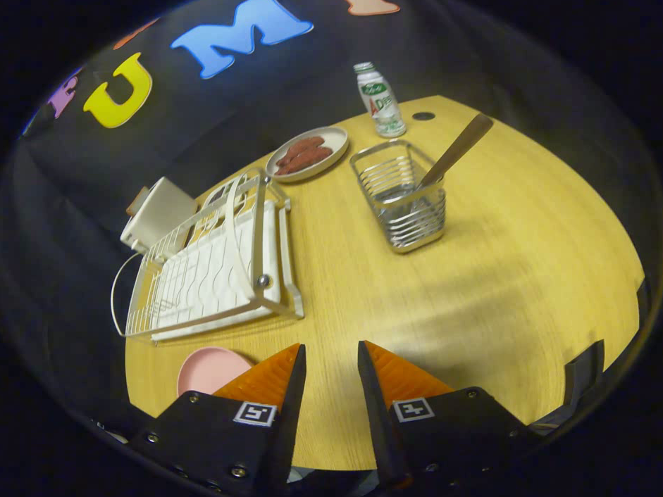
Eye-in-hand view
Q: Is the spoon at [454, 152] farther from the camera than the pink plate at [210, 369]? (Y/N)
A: N
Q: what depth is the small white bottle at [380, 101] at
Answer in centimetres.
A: 32.2 cm
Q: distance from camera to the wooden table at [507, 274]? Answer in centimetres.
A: 18.4 cm
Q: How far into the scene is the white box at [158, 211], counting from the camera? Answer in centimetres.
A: 44.1 cm
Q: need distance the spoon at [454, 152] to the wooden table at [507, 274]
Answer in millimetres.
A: 149 mm
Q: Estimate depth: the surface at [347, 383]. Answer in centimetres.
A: 19.8 cm
